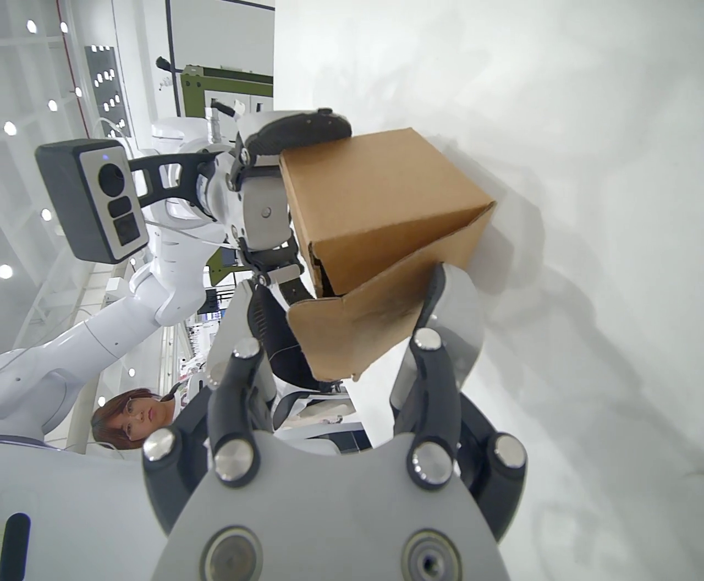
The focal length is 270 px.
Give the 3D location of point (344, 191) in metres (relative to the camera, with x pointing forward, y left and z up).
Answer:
(0.117, 0.002, 0.037)

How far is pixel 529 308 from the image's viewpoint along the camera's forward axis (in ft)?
0.412

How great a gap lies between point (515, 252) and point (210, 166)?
219 millimetres

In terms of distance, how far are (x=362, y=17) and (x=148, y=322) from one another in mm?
526

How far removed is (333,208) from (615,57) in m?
0.116

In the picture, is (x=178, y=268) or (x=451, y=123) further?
(x=178, y=268)

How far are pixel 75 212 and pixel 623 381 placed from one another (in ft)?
0.891

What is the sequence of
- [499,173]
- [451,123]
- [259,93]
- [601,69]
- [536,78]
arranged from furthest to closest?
[259,93], [451,123], [499,173], [536,78], [601,69]

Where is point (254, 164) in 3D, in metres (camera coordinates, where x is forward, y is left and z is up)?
(0.160, 0.058, 0.068)

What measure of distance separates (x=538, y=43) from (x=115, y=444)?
3.952ft

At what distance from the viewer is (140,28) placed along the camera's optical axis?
3.872 meters

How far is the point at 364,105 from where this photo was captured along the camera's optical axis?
0.743ft

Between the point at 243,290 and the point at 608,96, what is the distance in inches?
6.28

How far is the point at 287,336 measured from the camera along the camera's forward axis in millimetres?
773

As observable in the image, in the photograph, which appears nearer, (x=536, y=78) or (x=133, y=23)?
(x=536, y=78)

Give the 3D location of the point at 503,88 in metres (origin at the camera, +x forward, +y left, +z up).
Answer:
(0.120, -0.075, 0.090)

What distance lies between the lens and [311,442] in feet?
1.614

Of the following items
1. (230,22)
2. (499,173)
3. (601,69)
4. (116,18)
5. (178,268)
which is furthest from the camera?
(116,18)

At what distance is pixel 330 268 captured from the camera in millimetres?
105

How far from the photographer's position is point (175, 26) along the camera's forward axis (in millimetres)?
1061

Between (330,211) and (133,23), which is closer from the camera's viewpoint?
(330,211)

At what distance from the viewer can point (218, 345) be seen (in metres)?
0.092

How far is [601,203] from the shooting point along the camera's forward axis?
3.67 inches
